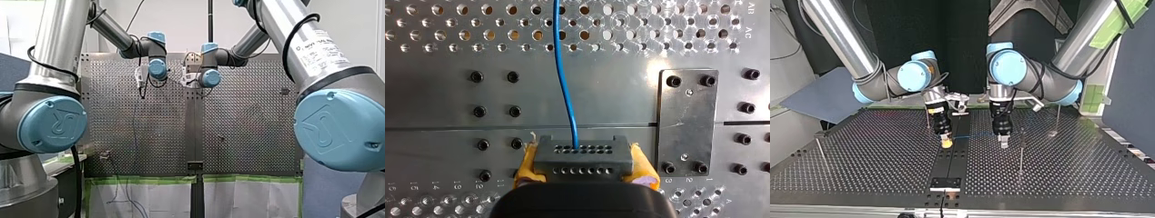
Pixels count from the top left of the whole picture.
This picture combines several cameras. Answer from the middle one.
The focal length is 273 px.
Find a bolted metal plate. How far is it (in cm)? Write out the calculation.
Pixel: (686, 122)
Edges: (683, 177), (688, 70)
Apparent size = √((688 - 683)² + (177 - 70)²) = 107 px
Real size ≈ 10.0 cm
Depth = focal length · real size / apparent size = 273 · 10.0 / 107 = 25.5 cm
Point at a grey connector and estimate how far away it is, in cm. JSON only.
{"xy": [598, 154], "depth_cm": 11.5}
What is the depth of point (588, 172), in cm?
11.2
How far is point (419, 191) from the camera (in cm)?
25.6
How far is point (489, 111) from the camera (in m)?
0.24
